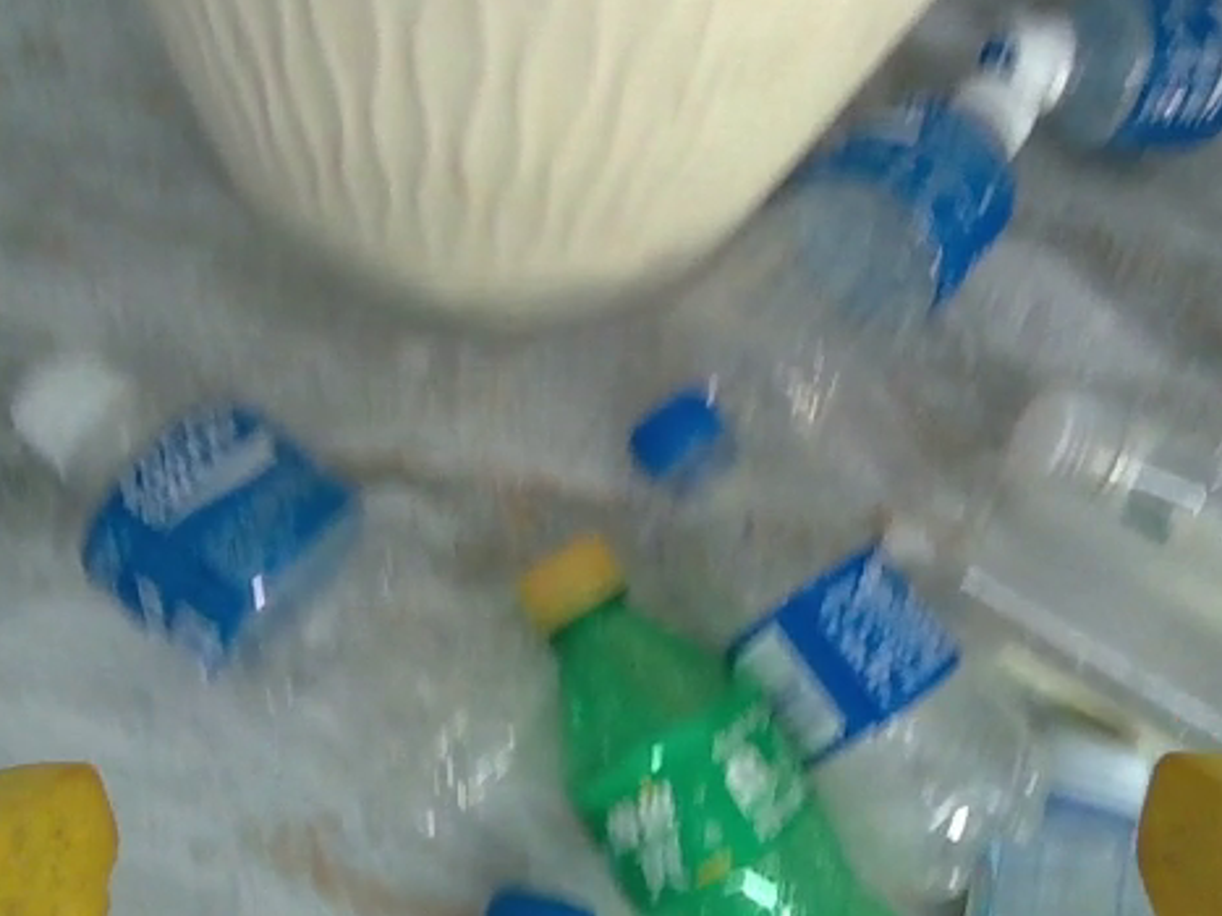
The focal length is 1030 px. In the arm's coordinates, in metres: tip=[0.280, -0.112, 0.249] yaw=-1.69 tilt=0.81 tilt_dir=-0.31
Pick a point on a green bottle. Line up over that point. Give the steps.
Green bottle: at (684, 775)
Where the gripper would land: (472, 804)
Offset right in the picture ≈ 0.049 m
Offset up in the picture ≈ 0.008 m
Picture right, in the arm's axes = (cos(yaw), sin(yaw)) = (cos(-1.69), sin(-1.69)) = (-0.119, -0.993)
Picture up, in the arm's axes = (-sin(yaw), cos(yaw)) = (0.993, -0.119)
Move = offset right * picture right + offset up * picture up = 0.049 * (-0.119, -0.993) + 0.008 * (0.993, -0.119) = (0.002, -0.050) m
Goal = tip + move = (0.280, -0.112) + (0.002, -0.050) = (0.282, -0.162) m
Length of the move = sqrt(0.002^2 + (-0.050)^2) = 0.050 m
Lined up to begin with (within 0.02 m)? 0.050 >= 0.02, so no
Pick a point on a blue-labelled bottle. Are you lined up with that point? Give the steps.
Blue-labelled bottle: at (218, 527)
Where the gripper would land: (472, 804)
Offset right in the picture ≈ -0.069 m
Offset up in the picture ≈ 0.065 m
Picture right, in the arm's axes = (cos(yaw), sin(yaw)) = (cos(-1.69), sin(-1.69)) = (-0.119, -0.993)
Picture up, in the arm's axes = (-sin(yaw), cos(yaw)) = (0.993, -0.119)
Move = offset right * picture right + offset up * picture up = -0.069 * (-0.119, -0.993) + 0.065 * (0.993, -0.119) = (0.073, 0.061) m
Goal = tip + move = (0.280, -0.112) + (0.073, 0.061) = (0.353, -0.051) m
Length of the move = sqrt(0.073^2 + 0.061^2) = 0.095 m
Lined up (within 0.02 m)? 0.095 >= 0.02, so no
